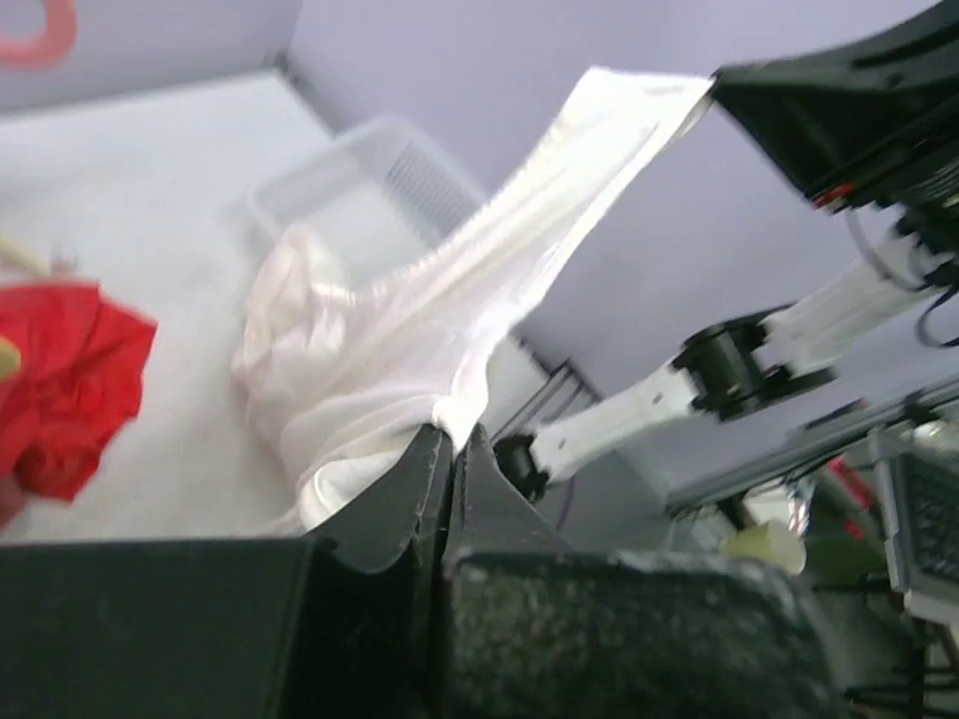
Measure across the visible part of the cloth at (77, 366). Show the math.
Actual size ≈ 21.8 cm
Edges: (77, 283), (77, 492)
Apparent size = 492 − 283 = 209 px
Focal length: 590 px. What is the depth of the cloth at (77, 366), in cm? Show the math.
Distance from the camera = focal length × actual size / apparent size = 590 × 21.8 / 209 = 61.5 cm
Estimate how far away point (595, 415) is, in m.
0.65
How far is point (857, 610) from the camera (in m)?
2.47
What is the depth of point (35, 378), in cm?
51.1
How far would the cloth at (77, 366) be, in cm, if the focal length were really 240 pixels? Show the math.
Distance from the camera = focal length × actual size / apparent size = 240 × 21.8 / 209 = 25.0 cm
